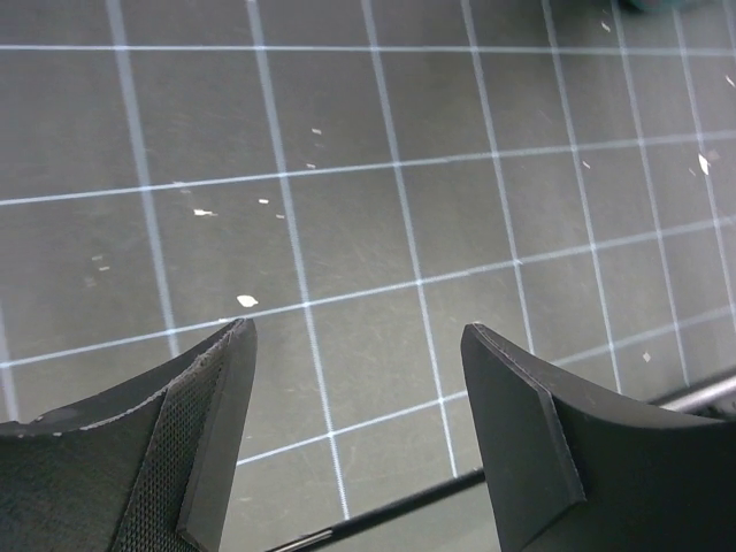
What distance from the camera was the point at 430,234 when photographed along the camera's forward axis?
416 mm

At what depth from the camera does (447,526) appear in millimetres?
396

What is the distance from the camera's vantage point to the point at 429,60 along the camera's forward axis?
429mm

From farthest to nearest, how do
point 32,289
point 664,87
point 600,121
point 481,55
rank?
point 664,87 > point 600,121 > point 481,55 > point 32,289

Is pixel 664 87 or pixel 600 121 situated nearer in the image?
pixel 600 121

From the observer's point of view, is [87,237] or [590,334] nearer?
[87,237]

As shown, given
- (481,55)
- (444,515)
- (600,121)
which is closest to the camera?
(444,515)

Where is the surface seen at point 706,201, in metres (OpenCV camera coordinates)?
(0.419, -0.095, 0.554)

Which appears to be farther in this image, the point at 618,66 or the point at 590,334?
the point at 618,66

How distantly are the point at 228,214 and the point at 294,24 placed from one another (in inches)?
6.97

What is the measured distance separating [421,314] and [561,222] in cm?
19.1

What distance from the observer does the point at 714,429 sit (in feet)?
0.15

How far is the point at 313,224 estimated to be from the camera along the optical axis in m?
0.38

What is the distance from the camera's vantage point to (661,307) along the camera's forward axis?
0.51 m

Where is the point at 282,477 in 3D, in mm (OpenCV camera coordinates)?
(-68, 157, 353)

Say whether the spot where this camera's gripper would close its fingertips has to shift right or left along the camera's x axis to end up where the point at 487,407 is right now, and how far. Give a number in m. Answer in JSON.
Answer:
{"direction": "right", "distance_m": 0.035}

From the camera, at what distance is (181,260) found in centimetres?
34.0

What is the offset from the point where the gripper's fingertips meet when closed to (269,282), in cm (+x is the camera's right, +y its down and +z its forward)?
(-7.6, -1.5, 21.2)

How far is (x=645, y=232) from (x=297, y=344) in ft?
1.37

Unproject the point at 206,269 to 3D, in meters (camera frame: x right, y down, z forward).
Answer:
(-0.125, -0.007, 0.345)

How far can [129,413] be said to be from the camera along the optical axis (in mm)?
75

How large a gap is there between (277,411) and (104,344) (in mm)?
135

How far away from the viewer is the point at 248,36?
14.58 inches

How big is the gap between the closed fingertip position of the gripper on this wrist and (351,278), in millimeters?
237

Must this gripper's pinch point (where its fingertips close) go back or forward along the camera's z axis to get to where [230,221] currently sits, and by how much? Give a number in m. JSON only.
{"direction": "forward", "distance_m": 0.205}

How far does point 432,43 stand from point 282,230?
0.782ft

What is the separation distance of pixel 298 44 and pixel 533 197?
26.8 cm
